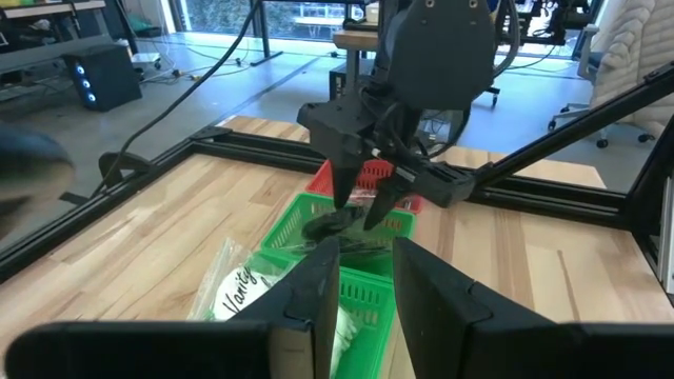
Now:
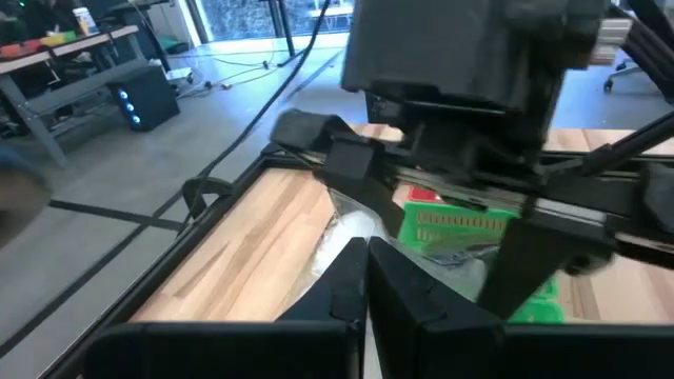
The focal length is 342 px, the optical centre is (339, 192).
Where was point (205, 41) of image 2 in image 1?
[181, 29]
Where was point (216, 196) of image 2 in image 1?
[133, 172]
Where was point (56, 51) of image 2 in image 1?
[8, 12]
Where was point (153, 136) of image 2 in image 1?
[108, 117]
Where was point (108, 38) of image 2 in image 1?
[71, 9]
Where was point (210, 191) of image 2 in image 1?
[129, 167]
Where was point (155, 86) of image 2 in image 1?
[116, 66]
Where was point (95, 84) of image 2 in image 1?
[49, 54]
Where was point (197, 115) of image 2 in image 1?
[160, 102]
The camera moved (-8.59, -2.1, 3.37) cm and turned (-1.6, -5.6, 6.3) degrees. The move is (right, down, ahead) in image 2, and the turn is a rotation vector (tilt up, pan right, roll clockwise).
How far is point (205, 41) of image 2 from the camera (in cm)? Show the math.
In image 1: (181, 29)
Lens distortion: small
Without the rotation = (181, 29) rotated by (1.6, 5.6, -6.3) degrees = (202, 40)
Disparity in x = 202 − 205 = -3 px, too small to triangulate
Estimated depth ≈ 479.2 cm
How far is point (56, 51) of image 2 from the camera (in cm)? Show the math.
In image 1: (8, 12)
Lens distortion: small
Without the rotation = (8, 12) rotated by (1.6, 5.6, -6.3) degrees = (47, 49)
Disparity in x = 47 − 56 = -9 px, too small to triangulate
Estimated depth ≈ 282.3 cm
